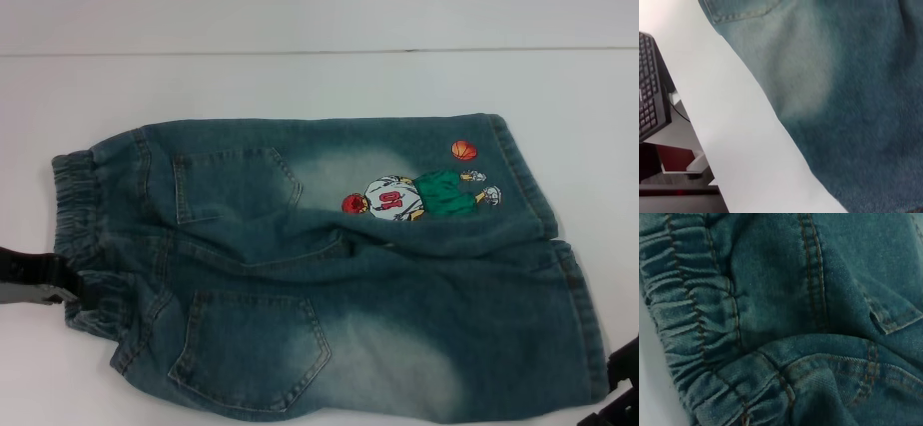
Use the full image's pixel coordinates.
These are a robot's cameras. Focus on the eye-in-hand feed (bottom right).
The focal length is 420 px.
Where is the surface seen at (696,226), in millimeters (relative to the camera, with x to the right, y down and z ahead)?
(-42, -47, 208)

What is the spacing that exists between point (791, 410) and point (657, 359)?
0.070 metres

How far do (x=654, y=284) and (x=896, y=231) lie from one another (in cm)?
18.5

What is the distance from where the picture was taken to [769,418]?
203 millimetres

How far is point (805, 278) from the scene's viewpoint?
0.782 ft

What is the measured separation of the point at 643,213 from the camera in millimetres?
192

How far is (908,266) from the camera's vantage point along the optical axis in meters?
0.306

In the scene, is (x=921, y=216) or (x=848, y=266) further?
(x=921, y=216)

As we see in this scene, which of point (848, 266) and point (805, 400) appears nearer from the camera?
point (805, 400)

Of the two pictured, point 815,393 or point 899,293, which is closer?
point 815,393

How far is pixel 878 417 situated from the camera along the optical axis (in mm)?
251

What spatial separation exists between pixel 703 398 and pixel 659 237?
0.080 metres

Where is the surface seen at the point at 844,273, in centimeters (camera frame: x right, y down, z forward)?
(3.7, -2.7, 24.8)

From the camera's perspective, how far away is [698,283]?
20.7 centimetres

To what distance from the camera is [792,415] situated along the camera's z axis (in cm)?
21.1

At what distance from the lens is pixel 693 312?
0.204 meters

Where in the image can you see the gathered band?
(690,319)

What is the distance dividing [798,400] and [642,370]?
0.254 ft
